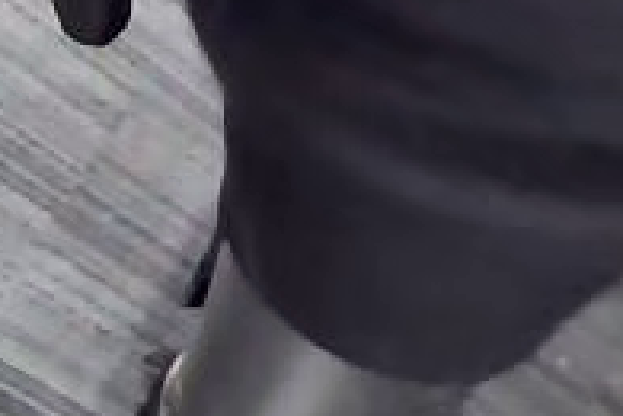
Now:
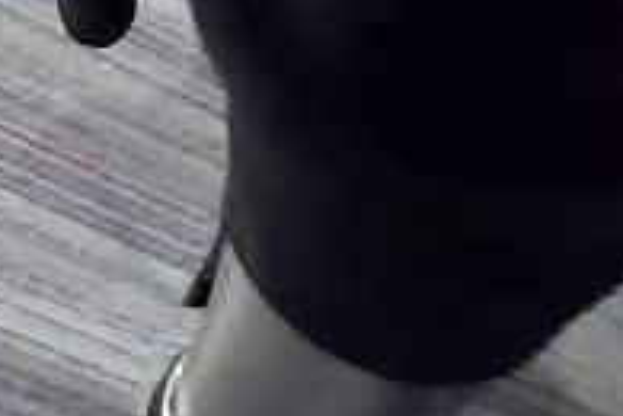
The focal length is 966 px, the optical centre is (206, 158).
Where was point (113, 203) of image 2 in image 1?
out of view
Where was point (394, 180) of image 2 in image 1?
on the gripper
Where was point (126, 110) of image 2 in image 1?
[22, 50]
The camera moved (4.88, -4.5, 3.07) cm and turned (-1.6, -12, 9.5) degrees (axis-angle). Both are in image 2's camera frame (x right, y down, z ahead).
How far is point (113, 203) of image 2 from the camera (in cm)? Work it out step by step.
Same point in image 1: out of view, so can't triangulate
Depth ~ 57.1 cm
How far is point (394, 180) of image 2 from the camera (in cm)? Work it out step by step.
Same point in image 1: it moves with the camera, so can't triangulate
Depth ~ 7.9 cm
